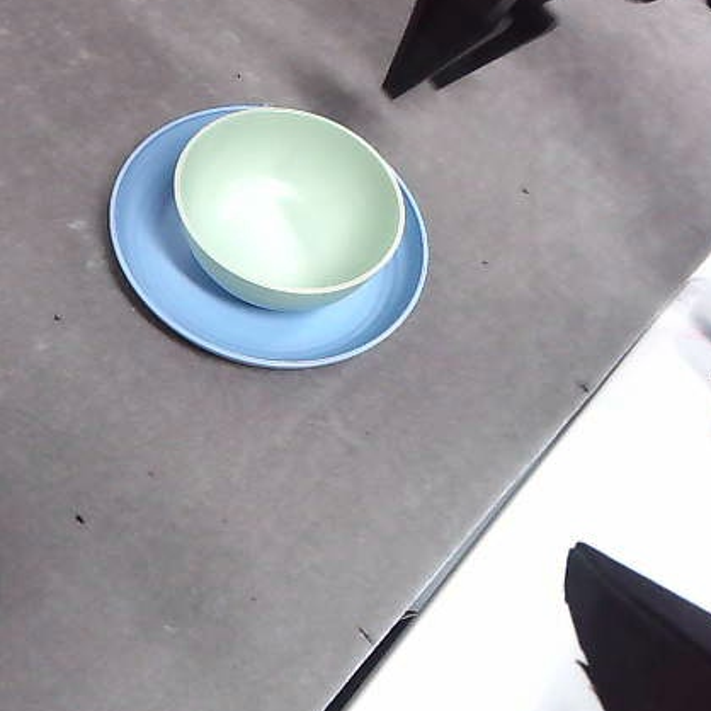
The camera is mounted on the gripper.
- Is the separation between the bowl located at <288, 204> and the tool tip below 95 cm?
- Yes.
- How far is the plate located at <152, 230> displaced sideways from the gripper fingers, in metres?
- Left by 0.081 m.
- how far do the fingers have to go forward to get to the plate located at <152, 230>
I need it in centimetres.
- 37.2 cm.
